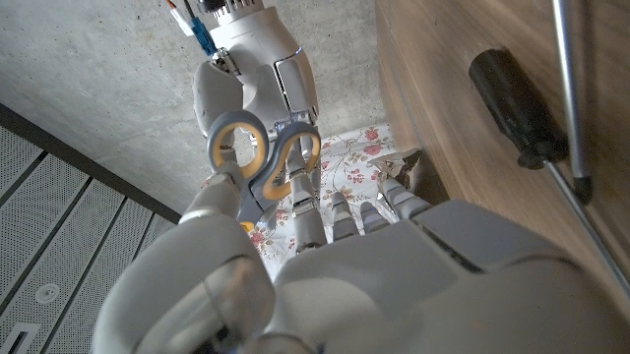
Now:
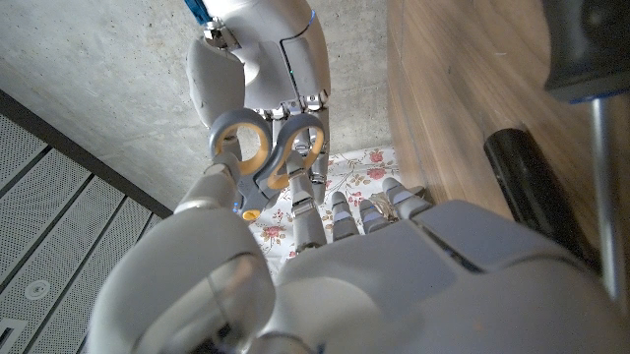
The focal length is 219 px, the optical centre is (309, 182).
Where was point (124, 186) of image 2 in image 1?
[124, 187]
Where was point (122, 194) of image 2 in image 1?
[122, 195]
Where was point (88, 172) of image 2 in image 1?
[86, 175]
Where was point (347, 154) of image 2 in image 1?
[343, 135]
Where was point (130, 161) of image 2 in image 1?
[127, 162]
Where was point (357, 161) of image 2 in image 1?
[354, 141]
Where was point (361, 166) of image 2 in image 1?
[358, 145]
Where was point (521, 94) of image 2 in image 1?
[500, 19]
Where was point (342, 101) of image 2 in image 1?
[334, 82]
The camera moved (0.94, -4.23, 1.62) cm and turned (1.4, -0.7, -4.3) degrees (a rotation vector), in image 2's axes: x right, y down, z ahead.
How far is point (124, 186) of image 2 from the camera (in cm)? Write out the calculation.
In image 1: (124, 187)
Lens distortion: small
With the camera's turn undone = (124, 187) rotated by (-1.4, 0.7, 4.3) degrees = (128, 179)
Shift in y = 179 − 186 = -7 px, too small to triangulate
Depth by eye ≈ 133.3 cm
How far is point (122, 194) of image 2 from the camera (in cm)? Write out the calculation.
In image 1: (122, 195)
Lens distortion: small
With the camera's turn undone = (122, 195) rotated by (-1.4, 0.7, 4.3) degrees = (126, 186)
Shift in y = 186 − 194 = -8 px, too small to triangulate
Depth by eye ≈ 132.4 cm
